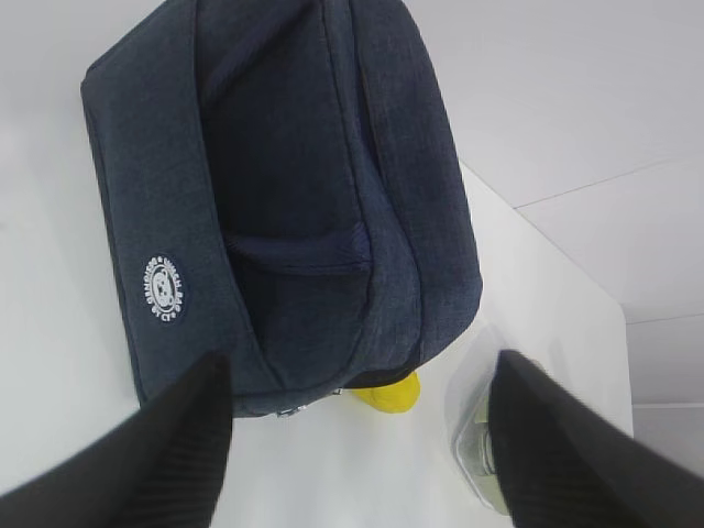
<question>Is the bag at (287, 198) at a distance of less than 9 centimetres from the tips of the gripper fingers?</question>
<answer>no</answer>
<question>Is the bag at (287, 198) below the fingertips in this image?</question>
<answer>no</answer>
